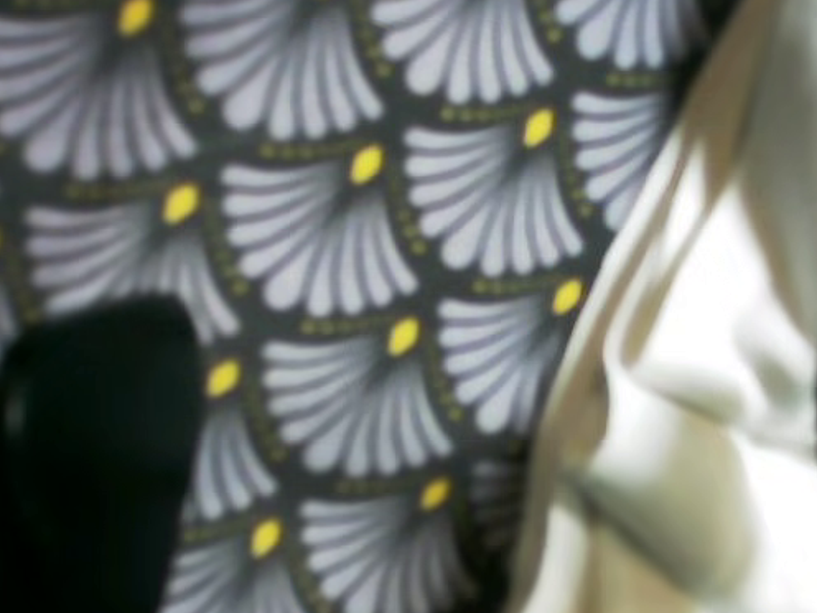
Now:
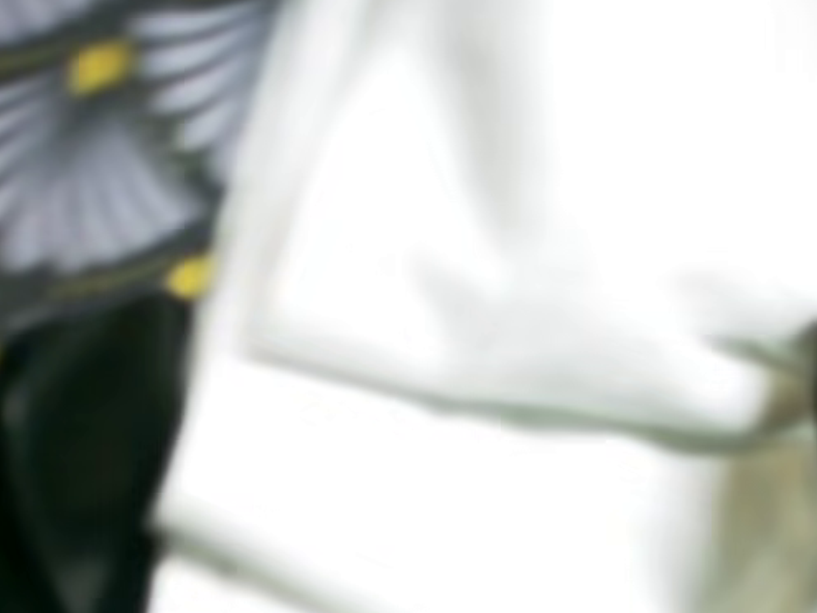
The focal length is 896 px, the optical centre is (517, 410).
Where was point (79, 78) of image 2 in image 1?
[360, 169]
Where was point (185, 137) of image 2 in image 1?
[429, 224]
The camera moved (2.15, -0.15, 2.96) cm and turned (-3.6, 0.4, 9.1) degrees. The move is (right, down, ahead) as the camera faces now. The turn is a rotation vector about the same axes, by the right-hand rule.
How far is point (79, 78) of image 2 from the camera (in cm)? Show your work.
In image 1: (360, 169)
Lens distortion: small
With the camera's turn undone = (360, 169) rotated by (3.6, -0.4, -9.1) degrees = (309, 137)
Disparity in x = 309 - 79 = 230 px
Pixels from centre = 309 - 517 = -208 px
Depth = (focal length * move right - pixels from centre * move ahead) / disparity = (896 * 2.15 - (-208) * 2.96) / 230 = (1926.4 - (-615.68)) / 230 = 2542.08 / 230 = 11.1 cm
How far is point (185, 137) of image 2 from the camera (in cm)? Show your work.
In image 1: (429, 224)
Lens distortion: small
With the camera's turn undone = (429, 224) rotated by (3.6, -0.4, -9.1) degrees = (388, 182)
Disparity in x = 388 - 185 = 203 px
Pixels from centre = 388 - 517 = -129 px
Depth = (focal length * move right - pixels from centre * move ahead) / disparity = (896 * 2.15 - (-129) * 2.96) / 203 = (1926.4 - (-381.84)) / 203 = 2308.24 / 203 = 11.4 cm
